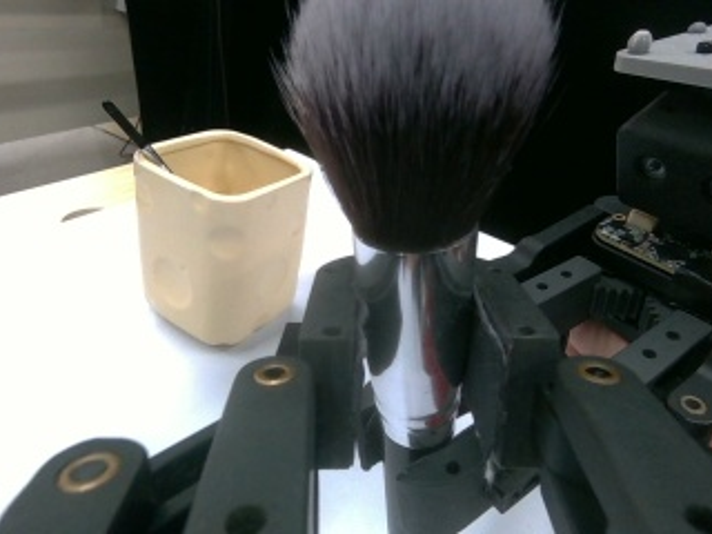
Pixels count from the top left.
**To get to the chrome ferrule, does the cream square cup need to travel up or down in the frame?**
down

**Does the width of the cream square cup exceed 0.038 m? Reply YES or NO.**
YES

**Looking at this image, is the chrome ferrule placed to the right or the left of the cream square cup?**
right

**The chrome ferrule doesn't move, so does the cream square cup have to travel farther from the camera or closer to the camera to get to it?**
closer

